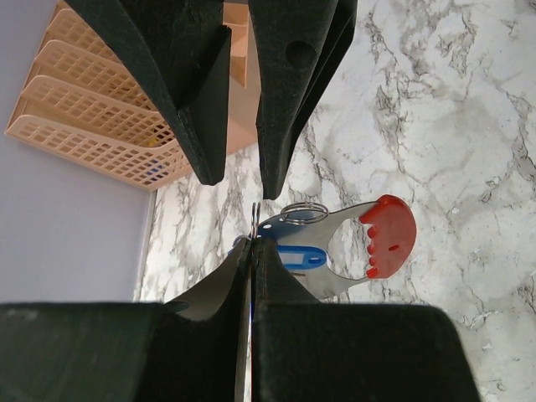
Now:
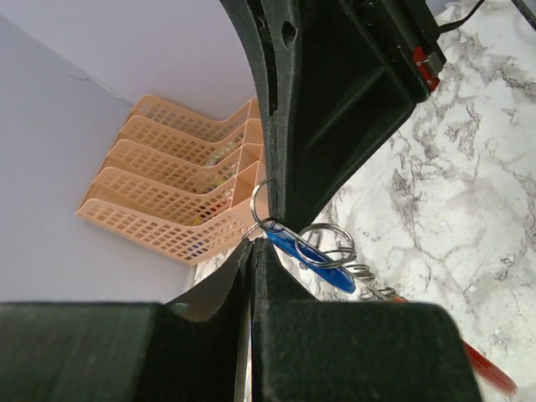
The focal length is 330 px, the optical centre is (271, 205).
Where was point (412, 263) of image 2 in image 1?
[395, 186]
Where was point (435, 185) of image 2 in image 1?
[423, 105]
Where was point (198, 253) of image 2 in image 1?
[158, 177]
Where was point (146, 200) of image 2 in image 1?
[93, 118]
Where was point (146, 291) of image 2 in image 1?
[103, 219]
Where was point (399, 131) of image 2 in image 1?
[384, 43]
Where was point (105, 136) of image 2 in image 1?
[28, 34]
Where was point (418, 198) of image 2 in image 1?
[403, 118]
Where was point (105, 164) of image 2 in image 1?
[33, 72]
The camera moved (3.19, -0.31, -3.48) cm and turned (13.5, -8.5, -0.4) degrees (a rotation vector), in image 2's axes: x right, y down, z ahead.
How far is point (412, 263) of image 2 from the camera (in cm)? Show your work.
In image 1: (395, 186)
Lens distortion: small
With the camera's turn undone = (395, 186) rotated by (-13.5, 8.5, 0.4) degrees = (457, 267)
Parallax in x = 457 - 412 = 45 px
Pixels from centre = 457 - 271 = 186 px
Depth = (focal length * move right - pixels from centre * move ahead) / parallax = (330 * 3.19 - 186 * (-3.48)) / 45 = (1052.7 - (-647.28)) / 45 = 1699.98 / 45 = 37.8 cm
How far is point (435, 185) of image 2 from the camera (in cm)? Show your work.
In image 1: (423, 105)
Lens distortion: small
With the camera's turn undone = (423, 105) rotated by (-13.5, 8.5, 0.4) degrees = (479, 182)
Parallax in x = 479 - 435 = 44 px
Pixels from centre = 479 - 271 = 208 px
Depth = (focal length * move right - pixels from centre * move ahead) / parallax = (330 * 3.19 - 208 * (-3.48)) / 44 = (1052.7 - (-723.84)) / 44 = 1776.54 / 44 = 40.4 cm
